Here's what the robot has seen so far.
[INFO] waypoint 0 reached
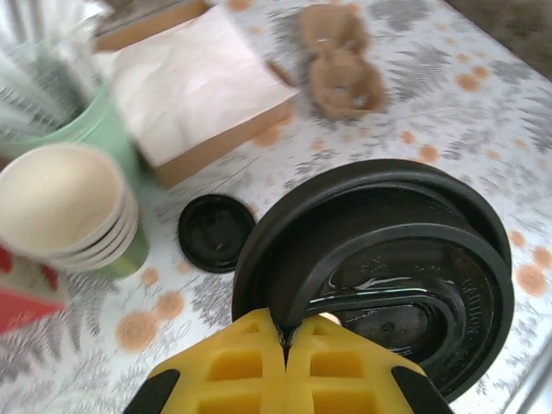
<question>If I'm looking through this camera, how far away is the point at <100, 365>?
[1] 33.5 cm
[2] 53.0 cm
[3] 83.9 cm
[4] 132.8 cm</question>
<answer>1</answer>
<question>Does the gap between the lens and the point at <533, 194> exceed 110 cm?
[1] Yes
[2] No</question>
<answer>2</answer>
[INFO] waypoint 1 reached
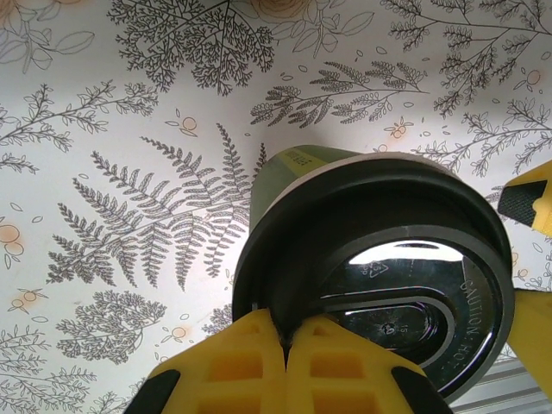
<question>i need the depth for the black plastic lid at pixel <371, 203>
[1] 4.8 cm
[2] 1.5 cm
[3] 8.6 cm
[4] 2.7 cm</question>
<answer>3</answer>
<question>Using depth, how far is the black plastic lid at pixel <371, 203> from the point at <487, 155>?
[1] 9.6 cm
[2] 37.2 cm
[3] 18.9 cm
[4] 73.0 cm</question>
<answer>3</answer>
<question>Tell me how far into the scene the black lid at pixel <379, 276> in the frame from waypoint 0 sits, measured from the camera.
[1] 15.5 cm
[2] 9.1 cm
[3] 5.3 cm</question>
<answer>2</answer>
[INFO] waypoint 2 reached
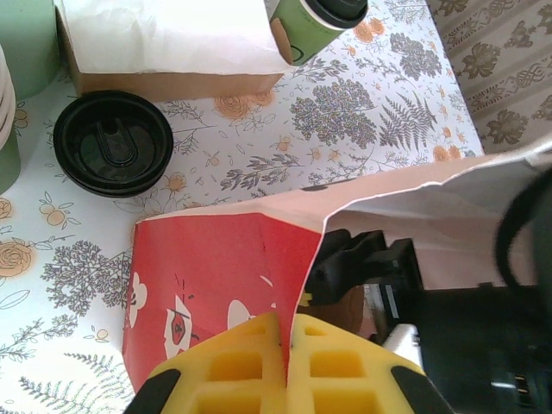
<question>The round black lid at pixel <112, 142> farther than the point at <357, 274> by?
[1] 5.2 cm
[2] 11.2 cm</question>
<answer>2</answer>
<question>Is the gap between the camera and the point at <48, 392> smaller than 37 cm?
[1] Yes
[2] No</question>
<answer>1</answer>
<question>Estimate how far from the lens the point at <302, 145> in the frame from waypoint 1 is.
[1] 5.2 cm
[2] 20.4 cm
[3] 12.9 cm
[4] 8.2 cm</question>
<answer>2</answer>
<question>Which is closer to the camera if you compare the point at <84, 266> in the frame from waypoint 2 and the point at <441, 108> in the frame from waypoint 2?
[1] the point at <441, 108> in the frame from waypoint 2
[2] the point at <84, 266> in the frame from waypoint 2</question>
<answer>2</answer>
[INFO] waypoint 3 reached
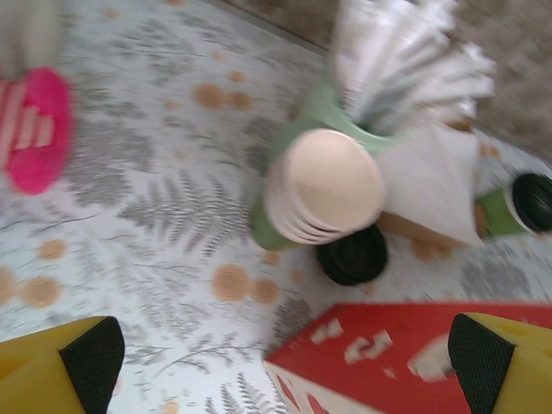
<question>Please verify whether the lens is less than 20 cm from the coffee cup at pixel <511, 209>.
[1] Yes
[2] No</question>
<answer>2</answer>
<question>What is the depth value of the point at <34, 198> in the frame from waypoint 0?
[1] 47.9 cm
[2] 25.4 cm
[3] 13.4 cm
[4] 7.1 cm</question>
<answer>2</answer>
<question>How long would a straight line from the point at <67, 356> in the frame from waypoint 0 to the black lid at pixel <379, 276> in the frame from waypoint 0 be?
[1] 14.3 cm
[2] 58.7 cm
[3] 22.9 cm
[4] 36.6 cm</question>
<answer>4</answer>
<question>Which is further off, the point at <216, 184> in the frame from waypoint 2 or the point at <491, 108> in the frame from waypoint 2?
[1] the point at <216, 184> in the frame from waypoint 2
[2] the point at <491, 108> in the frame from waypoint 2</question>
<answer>2</answer>
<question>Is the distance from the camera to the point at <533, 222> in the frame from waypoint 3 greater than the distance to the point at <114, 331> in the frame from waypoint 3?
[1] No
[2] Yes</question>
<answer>2</answer>
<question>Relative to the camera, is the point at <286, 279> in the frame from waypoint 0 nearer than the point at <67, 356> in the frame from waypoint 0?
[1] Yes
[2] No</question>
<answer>1</answer>
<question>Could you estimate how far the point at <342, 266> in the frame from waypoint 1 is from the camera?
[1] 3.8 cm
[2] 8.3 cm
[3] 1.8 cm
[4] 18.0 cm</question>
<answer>2</answer>
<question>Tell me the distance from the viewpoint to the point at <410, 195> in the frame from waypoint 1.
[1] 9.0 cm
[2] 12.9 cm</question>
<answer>1</answer>
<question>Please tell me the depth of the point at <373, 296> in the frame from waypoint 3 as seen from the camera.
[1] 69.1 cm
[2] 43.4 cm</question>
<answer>2</answer>
